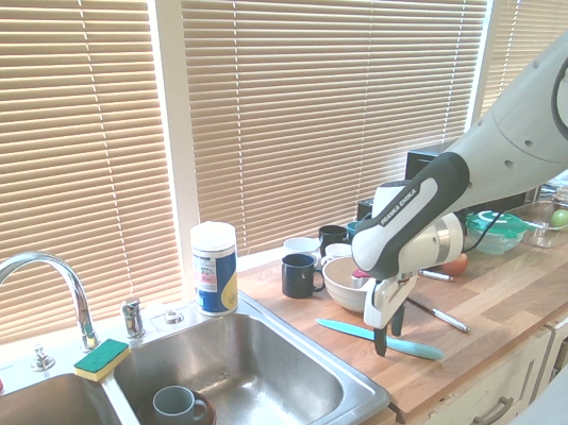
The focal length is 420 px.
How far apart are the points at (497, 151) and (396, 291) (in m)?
0.39
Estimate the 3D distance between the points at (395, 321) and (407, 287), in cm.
8.8
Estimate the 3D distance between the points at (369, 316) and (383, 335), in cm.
7.6
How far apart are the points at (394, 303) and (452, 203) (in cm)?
32.2
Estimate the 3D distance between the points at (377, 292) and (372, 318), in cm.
4.9
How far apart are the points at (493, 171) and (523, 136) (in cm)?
4.9
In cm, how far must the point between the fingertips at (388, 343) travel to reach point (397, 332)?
4.1
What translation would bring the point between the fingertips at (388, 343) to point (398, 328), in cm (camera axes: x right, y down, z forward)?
2.7, -2.8, 1.8
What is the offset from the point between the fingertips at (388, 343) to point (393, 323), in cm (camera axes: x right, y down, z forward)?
1.7, -3.9, 2.2
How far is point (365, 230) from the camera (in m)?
0.66
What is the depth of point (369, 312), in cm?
77.3
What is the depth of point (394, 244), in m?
0.61
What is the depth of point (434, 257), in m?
0.66
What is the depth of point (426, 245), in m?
0.65
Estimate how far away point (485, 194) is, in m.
0.51
